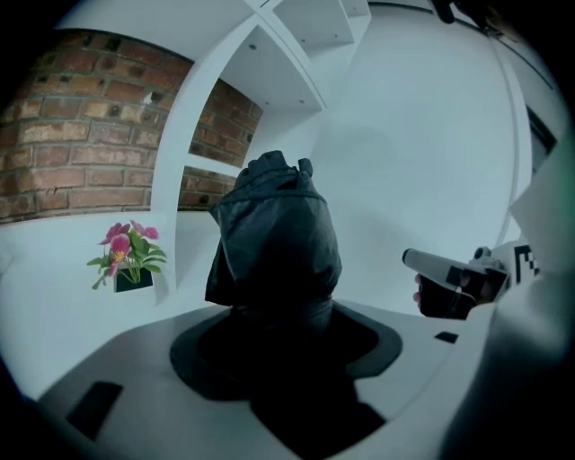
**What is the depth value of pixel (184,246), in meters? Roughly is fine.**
0.35 m.

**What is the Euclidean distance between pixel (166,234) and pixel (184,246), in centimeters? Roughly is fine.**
23 cm.

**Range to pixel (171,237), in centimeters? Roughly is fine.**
17 cm.

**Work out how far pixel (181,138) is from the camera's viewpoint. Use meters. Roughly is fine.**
0.12 m.

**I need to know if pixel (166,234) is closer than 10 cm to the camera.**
No.

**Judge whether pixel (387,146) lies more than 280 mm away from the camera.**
Yes.

